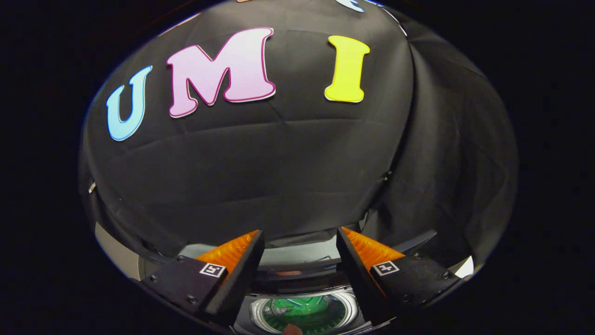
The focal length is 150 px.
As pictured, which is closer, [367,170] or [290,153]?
[290,153]

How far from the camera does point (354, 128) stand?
20.79 inches

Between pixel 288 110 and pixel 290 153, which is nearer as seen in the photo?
pixel 288 110

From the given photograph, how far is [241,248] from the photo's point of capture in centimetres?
10.6

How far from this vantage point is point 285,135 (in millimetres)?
486

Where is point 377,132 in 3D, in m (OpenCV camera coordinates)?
(0.320, -0.185, 0.559)

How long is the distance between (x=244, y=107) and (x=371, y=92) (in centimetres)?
45.6

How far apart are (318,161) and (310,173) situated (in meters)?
0.067

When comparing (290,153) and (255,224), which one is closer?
(290,153)

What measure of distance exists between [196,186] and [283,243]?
1.684 feet

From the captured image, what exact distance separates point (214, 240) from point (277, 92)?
892mm

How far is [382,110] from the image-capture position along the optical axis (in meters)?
0.500

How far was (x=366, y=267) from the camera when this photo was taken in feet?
0.239

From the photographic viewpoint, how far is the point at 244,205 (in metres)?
0.594

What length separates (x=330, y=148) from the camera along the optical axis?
55.7 centimetres

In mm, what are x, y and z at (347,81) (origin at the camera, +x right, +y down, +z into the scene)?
(153, -347, 403)

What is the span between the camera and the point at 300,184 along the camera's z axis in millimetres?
614
